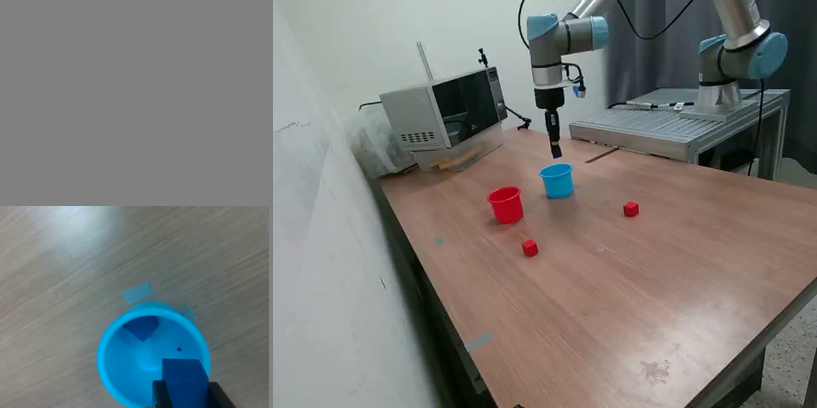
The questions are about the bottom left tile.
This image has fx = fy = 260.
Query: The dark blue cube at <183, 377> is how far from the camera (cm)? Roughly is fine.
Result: Approximately 15 cm.
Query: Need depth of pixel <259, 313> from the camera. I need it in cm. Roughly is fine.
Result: Approximately 28 cm.
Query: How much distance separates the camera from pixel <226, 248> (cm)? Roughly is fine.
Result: Approximately 27 cm.
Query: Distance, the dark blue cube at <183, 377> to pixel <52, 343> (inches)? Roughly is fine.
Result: Approximately 8 in.
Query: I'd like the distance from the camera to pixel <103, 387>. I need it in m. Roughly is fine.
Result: Approximately 0.32 m.
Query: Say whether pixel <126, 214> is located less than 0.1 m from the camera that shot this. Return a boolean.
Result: False
